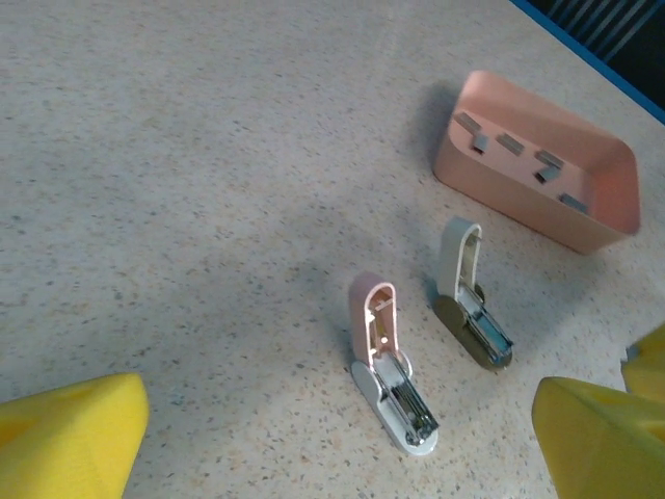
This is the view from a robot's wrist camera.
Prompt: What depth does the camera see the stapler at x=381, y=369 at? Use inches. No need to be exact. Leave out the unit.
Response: 9

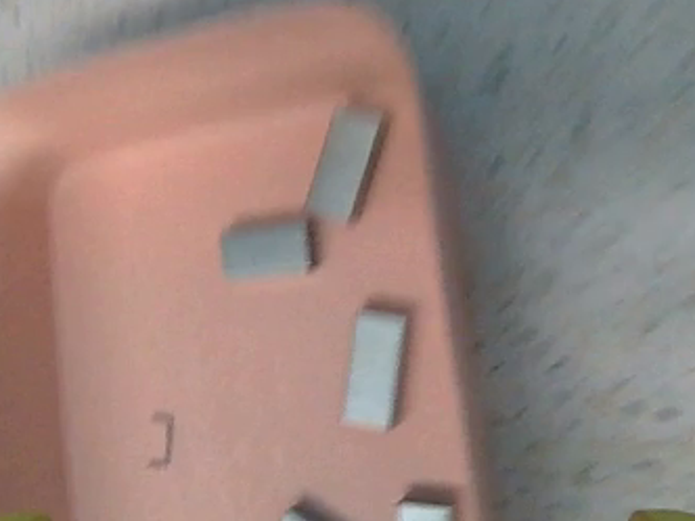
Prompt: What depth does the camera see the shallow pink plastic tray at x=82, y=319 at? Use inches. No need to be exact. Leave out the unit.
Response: 9

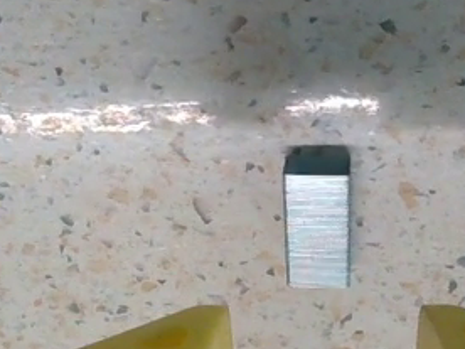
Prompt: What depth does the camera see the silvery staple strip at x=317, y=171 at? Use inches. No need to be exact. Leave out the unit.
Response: 5

